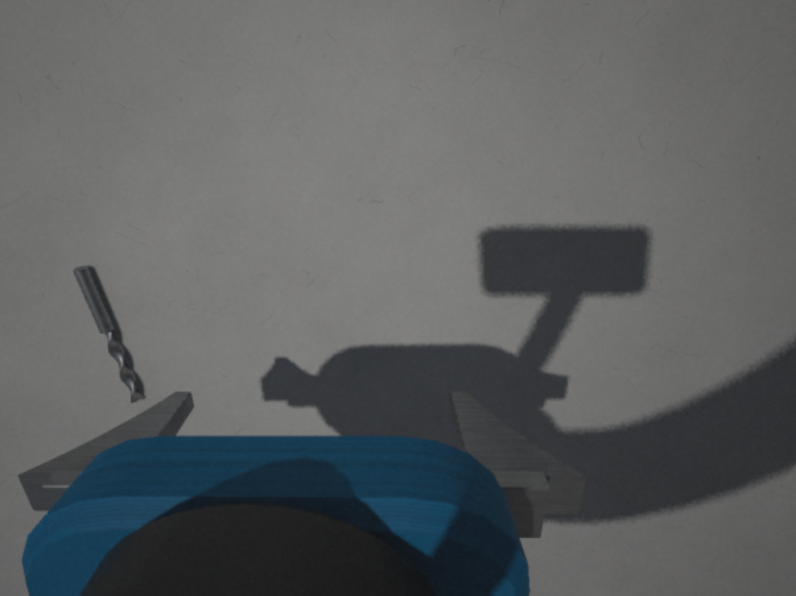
**how far left right up down to get on the drill bit at <106, 327>
Measure in inches.**
4.5 inches left and 0.0 inches up should do it.

**how far left right up down to get on the spot at <136, 220>
Measure in inches.**
3.6 inches left and 2.1 inches up should do it.

**left or right to line up w/ the spot at <582, 339>?**
The answer is right.

**Approach-axis distance from fingertips to the drill bit at <106, 327>, please. Measure in inches.**
Still 2.0 inches.

**please estimate depth for the spot at <582, 339>
Measure in inches.**
About 8.3 inches.

**Give the along-axis distance from the fingertip plane to the spot at <136, 220>. Measure in inches.**
2.3 inches or so.

